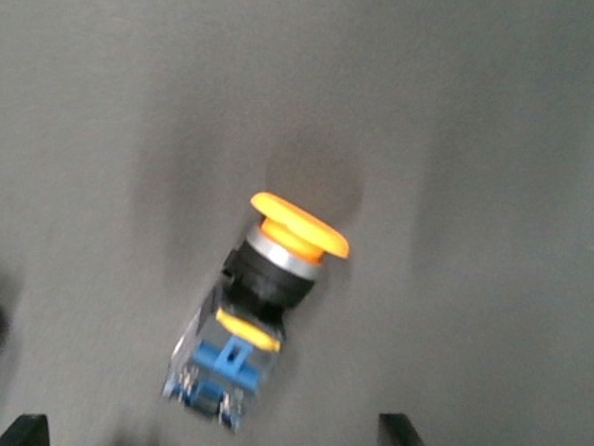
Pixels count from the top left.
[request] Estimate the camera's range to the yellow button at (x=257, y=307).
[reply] Roughly 19.2 cm.
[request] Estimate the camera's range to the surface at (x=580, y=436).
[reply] Roughly 24.6 cm.
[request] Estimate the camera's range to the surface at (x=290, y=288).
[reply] Roughly 19.2 cm.
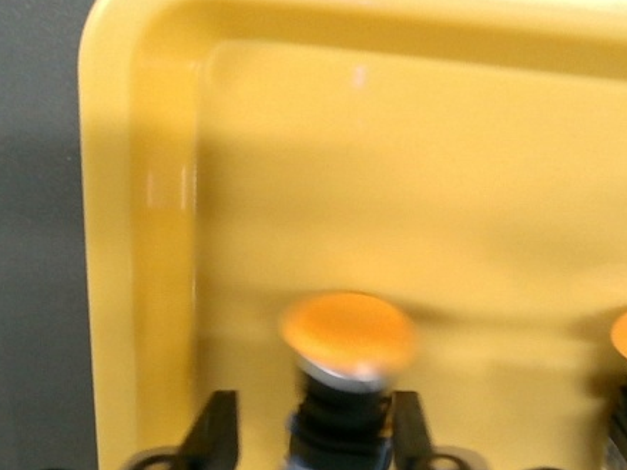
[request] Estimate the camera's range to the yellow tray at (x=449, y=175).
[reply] Roughly 18.1 cm.
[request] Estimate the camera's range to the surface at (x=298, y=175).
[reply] Roughly 18.6 cm.
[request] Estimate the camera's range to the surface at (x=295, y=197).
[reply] Roughly 18.9 cm.
